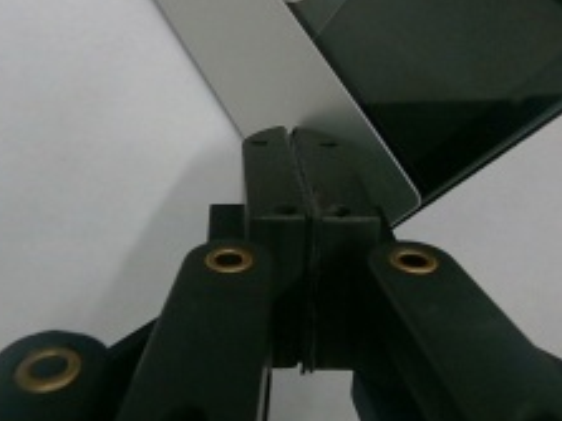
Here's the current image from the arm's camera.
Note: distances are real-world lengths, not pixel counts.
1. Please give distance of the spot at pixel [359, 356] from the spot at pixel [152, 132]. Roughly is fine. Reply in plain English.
Close to 6 cm.
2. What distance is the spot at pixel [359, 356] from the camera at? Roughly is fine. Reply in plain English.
About 8 cm from the camera.
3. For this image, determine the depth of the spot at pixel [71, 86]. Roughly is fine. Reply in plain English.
Somewhere near 11 cm.
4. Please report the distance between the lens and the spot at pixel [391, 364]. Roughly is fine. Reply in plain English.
The spot at pixel [391, 364] sits about 7 cm away.
